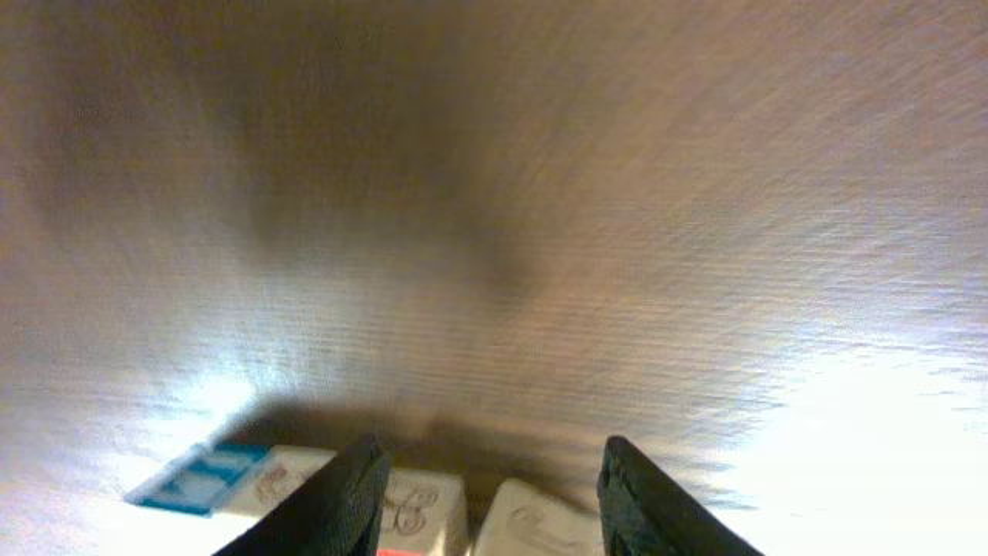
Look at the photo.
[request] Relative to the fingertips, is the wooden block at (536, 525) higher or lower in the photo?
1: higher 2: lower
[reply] 2: lower
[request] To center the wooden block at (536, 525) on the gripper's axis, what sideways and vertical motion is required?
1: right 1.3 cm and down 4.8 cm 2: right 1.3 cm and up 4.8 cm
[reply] 1: right 1.3 cm and down 4.8 cm
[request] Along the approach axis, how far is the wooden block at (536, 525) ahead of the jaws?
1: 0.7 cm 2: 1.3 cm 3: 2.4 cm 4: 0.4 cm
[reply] 3: 2.4 cm
